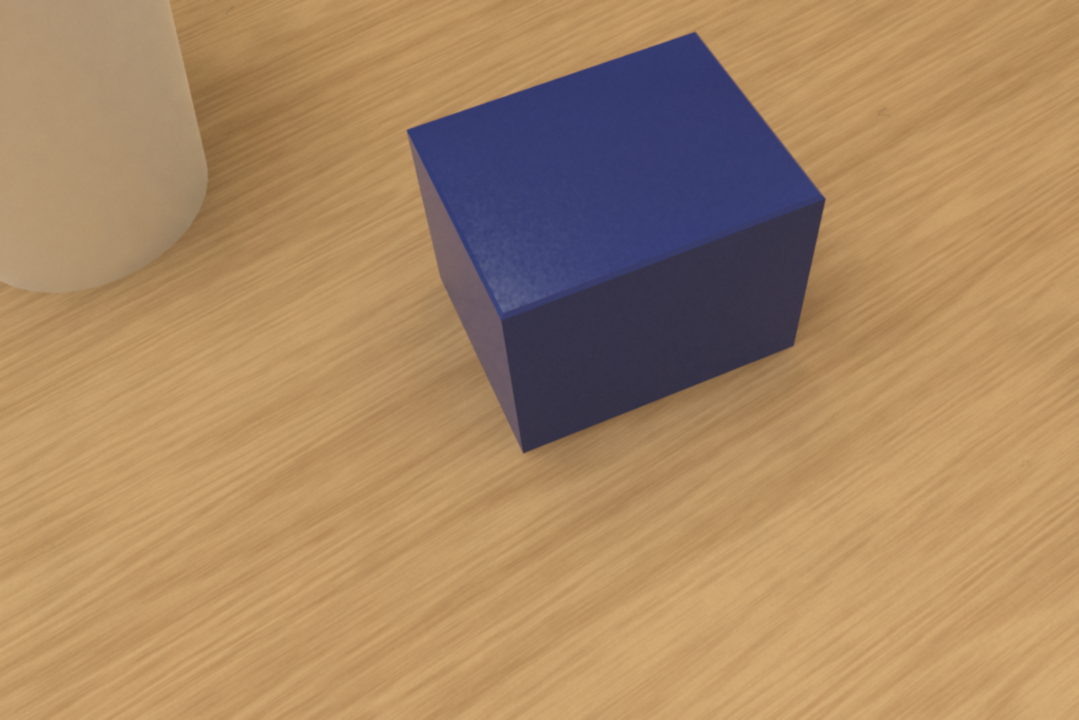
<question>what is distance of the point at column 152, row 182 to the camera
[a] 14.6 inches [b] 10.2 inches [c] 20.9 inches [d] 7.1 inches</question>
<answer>[b] 10.2 inches</answer>
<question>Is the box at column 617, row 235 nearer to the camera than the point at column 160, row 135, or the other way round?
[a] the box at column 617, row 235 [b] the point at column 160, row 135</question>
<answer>[a] the box at column 617, row 235</answer>
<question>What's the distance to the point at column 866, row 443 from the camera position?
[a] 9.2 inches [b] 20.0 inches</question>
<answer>[a] 9.2 inches</answer>
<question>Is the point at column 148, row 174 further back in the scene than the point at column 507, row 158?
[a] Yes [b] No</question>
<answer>[a] Yes</answer>
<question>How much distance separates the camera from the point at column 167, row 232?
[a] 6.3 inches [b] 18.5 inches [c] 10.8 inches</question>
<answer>[c] 10.8 inches</answer>
